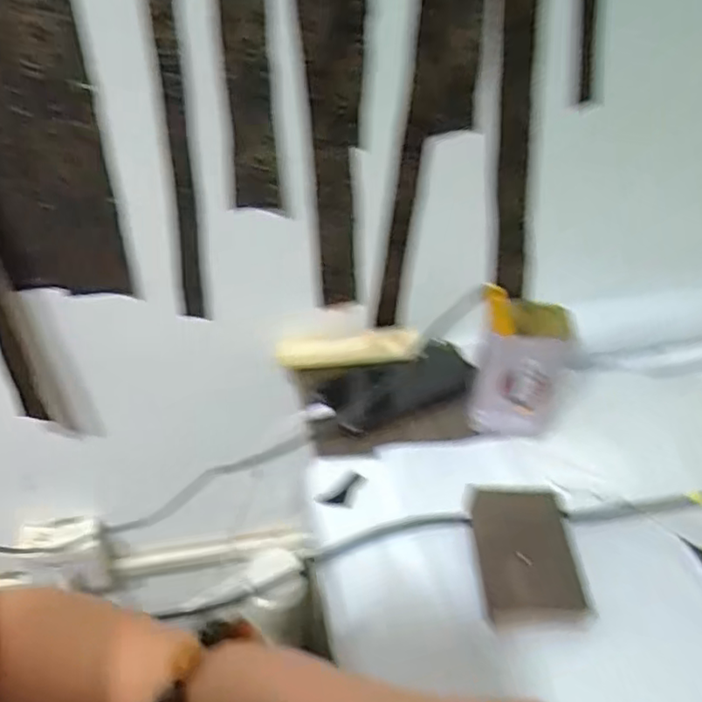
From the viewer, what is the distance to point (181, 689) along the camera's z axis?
262 millimetres

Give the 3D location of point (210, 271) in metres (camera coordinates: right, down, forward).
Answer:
(-0.142, -0.081, 0.633)

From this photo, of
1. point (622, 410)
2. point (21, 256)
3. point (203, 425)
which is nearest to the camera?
point (21, 256)

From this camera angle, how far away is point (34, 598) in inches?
13.31

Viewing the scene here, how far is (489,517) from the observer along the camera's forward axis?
0.478m

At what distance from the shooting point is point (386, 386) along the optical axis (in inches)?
24.17

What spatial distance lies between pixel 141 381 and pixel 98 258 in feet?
0.496

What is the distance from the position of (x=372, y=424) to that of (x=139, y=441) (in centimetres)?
29.2

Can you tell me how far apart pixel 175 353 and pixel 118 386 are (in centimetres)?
7.5

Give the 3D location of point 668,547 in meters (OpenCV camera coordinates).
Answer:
(0.252, 0.156, 0.498)

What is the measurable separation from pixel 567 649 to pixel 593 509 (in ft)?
0.391

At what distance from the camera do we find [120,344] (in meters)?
0.640

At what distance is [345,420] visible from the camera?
580 mm

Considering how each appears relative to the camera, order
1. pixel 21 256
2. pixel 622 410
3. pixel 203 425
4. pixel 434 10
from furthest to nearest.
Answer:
pixel 203 425 > pixel 622 410 > pixel 21 256 > pixel 434 10

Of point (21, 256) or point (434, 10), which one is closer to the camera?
point (434, 10)

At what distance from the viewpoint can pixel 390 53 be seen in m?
0.516

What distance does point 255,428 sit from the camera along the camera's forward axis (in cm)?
73.5

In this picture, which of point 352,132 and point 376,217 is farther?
point 376,217

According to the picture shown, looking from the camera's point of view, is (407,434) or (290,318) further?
(290,318)

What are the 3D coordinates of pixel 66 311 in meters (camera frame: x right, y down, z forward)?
(-0.275, -0.038, 0.606)

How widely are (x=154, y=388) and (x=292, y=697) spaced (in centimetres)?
49.4

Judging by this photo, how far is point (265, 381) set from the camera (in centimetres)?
70.0

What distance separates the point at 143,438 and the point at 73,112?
36.1cm
